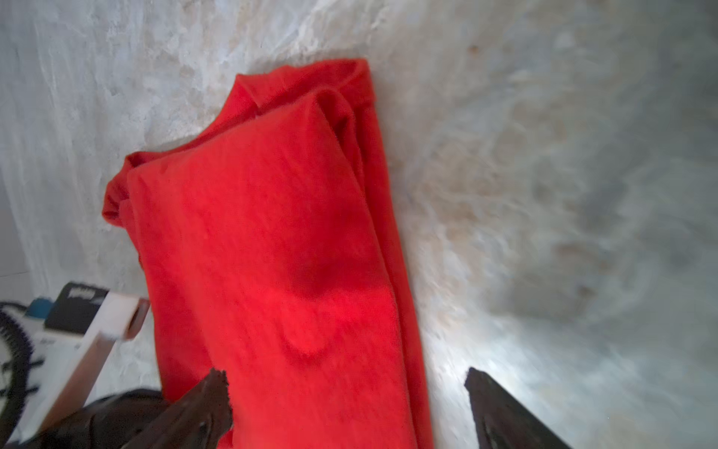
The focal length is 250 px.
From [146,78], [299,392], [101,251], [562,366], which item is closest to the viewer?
[562,366]

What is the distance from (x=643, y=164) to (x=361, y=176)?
0.104 m

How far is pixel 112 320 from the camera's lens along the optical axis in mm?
192

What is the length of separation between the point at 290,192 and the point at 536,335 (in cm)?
13.0

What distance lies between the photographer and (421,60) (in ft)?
0.375

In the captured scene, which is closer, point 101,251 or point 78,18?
point 78,18

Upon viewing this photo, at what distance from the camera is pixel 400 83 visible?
0.393 ft

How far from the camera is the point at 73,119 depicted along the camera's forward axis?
0.269 m

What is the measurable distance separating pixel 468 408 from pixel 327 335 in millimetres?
81

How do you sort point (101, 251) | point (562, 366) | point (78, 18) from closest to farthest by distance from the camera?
point (562, 366) < point (78, 18) < point (101, 251)

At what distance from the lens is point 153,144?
0.213 m

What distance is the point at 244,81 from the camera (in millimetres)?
145

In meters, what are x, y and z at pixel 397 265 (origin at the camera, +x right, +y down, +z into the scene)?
(0.025, 0.013, 0.128)

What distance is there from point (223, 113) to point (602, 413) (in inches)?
9.47

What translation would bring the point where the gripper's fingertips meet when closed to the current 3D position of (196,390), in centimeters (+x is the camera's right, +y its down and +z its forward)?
(-4.7, -0.6, -1.5)

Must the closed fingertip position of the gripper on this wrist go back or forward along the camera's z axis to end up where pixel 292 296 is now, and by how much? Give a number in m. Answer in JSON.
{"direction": "forward", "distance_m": 0.044}

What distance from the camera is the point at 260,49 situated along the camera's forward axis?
15.1 centimetres

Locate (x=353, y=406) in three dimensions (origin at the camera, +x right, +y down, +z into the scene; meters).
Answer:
(0.004, 0.085, 0.138)

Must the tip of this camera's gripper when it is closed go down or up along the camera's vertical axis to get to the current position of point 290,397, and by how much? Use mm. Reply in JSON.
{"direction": "down", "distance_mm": 39}

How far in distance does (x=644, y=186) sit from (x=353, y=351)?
13.4 centimetres

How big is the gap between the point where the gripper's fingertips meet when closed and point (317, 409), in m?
0.069

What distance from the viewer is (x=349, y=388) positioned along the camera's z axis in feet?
0.450

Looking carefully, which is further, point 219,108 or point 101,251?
point 101,251

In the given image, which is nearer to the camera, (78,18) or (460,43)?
(460,43)

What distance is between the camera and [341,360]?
0.137 meters

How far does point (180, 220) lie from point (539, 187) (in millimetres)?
204

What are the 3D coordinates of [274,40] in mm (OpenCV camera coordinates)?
(-42, -107, 146)
